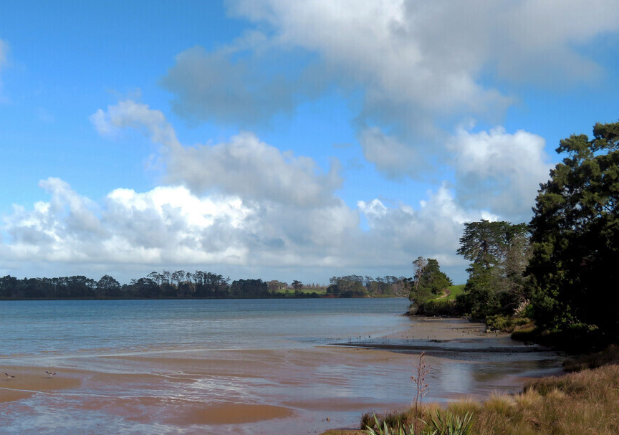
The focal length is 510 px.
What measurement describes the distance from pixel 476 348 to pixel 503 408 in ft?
73.6

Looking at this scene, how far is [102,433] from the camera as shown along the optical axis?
39.8ft

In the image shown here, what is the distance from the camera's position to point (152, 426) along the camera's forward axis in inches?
506

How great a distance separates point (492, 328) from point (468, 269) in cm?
3371

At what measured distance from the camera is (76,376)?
20.9 m

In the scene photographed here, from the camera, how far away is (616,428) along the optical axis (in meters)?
9.41

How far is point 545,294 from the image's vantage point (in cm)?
2979

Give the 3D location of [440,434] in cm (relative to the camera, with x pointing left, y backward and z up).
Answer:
(-213, -824, -352)

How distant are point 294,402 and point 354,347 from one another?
57.9 feet

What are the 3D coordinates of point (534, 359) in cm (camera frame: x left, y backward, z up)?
(-1141, -2594, -722)

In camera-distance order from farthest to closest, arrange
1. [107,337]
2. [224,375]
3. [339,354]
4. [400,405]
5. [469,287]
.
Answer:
[469,287] → [107,337] → [339,354] → [224,375] → [400,405]

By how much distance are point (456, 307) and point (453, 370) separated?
182 feet

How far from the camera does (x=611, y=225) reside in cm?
2098

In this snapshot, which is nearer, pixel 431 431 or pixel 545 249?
pixel 431 431

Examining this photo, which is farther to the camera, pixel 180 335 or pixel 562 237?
pixel 180 335

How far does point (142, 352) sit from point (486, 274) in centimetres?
4343

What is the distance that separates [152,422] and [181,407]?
189cm

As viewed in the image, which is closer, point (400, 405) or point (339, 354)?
point (400, 405)

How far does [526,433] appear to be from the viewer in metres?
9.23

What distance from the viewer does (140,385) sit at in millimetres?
18929

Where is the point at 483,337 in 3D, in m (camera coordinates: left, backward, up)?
(-13.53, -39.56, -9.36)

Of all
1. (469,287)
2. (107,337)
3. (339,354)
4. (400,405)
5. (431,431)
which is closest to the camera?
(431,431)

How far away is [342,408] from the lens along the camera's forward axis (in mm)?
15023
